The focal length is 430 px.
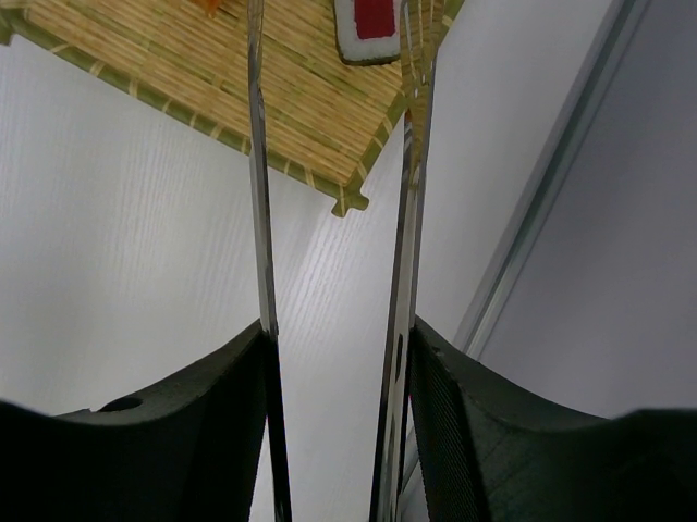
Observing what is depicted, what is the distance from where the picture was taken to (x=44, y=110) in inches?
9.73

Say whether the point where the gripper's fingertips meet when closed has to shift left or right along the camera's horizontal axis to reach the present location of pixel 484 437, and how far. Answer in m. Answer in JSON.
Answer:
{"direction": "right", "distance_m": 0.024}

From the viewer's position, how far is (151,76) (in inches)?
9.45

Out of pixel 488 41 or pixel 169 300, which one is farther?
pixel 169 300

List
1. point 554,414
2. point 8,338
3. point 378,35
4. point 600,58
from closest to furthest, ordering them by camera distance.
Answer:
point 554,414, point 378,35, point 600,58, point 8,338

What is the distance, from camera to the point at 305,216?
286 millimetres

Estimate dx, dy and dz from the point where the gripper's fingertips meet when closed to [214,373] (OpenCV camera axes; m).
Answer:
(-0.026, 0.004, -0.055)

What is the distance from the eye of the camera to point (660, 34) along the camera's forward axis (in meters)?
0.260

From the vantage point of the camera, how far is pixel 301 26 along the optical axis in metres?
0.244

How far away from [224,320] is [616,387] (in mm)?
250

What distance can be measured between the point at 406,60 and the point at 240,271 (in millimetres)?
172

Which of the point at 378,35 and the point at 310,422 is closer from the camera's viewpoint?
the point at 378,35

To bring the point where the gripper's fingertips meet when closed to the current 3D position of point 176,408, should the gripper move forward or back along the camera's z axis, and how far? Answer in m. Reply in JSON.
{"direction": "back", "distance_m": 0.077}

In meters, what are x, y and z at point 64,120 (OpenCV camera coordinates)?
(-0.168, -0.086, 0.250)

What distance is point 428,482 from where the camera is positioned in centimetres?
10.2

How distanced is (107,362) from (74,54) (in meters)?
0.203

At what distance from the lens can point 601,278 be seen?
26.2 centimetres

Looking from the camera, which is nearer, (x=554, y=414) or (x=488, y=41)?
(x=554, y=414)

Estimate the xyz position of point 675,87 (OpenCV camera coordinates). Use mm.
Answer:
(188, -102, 242)

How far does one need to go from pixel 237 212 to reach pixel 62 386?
0.188 metres

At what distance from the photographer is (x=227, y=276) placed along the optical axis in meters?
0.295

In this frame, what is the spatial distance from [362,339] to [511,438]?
0.273 meters

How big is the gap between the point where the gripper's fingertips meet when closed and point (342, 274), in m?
0.155

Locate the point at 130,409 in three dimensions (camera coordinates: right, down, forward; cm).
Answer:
(-3.7, 2.4, 7.1)

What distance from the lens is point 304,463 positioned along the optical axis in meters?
0.360

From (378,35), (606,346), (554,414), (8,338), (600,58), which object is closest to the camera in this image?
(554,414)

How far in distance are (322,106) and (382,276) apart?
0.403 ft
